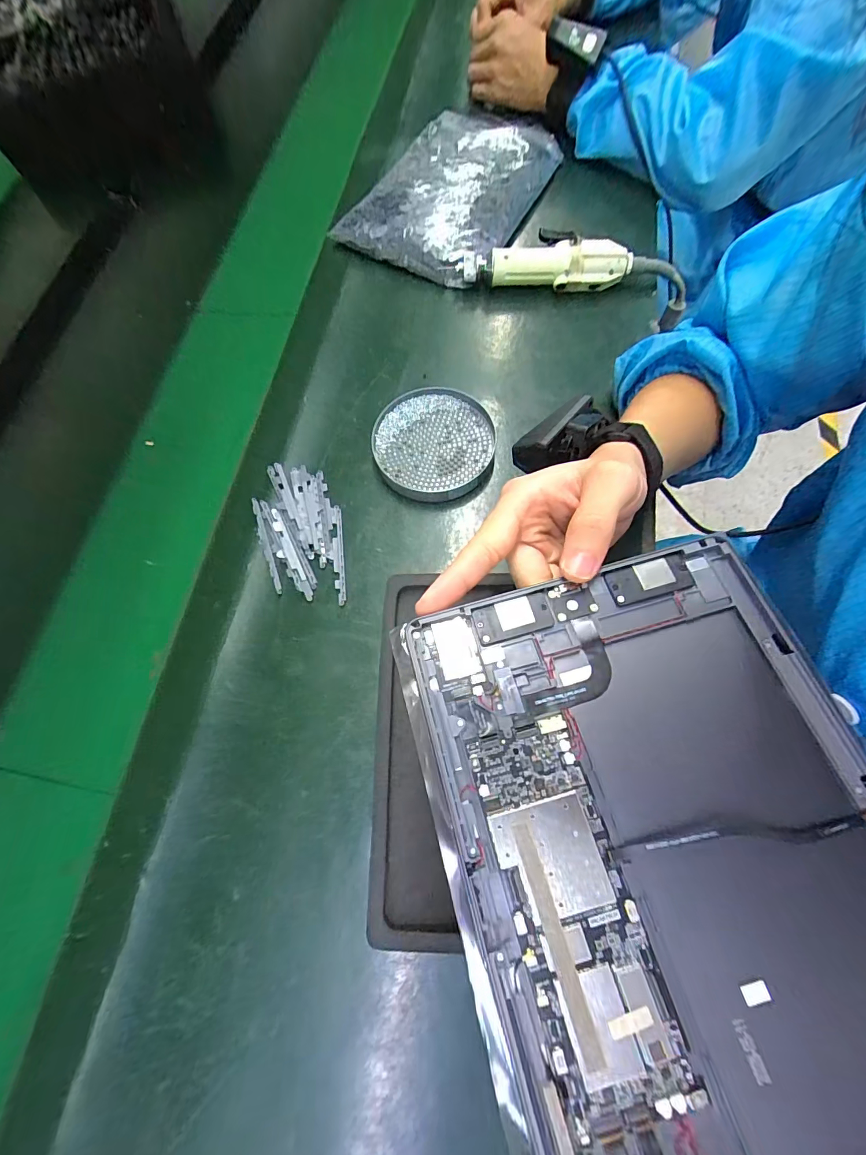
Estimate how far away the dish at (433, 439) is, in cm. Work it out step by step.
Edges: (371, 446), (496, 446)
Physical size across the view ≈ 12.0 cm
Size in the image = 496 − 371 = 125 px
Focal length ≈ 430 px
Distance from the camera = focal length × physical size / size in the image = 430 × 12.0 / 125 = 41.3 cm
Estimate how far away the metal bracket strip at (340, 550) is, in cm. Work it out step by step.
Edges: (335, 505), (341, 606)
Physical size across the view ≈ 9.1 cm
Size in the image = √((341 − 335)² + (606 − 505)²) = 101 px
Distance from the camera = focal length × physical size / size in the image = 430 × 9.1 / 101 = 38.7 cm
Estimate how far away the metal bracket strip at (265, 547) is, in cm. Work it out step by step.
Edges: (258, 500), (276, 592)
Physical size across the view ≈ 8.4 cm
Size in the image = √((276 − 258)² + (592 − 500)²) = 94 px
Distance from the camera = focal length × physical size / size in the image = 430 × 8.4 / 94 = 38.4 cm
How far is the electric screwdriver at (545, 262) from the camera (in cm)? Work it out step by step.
Edges: (456, 264), (633, 264)
Physical size across the view ≈ 19.4 cm
Size in the image = 633 − 456 = 177 px
Distance from the camera = focal length × physical size / size in the image = 430 × 19.4 / 177 = 47.1 cm
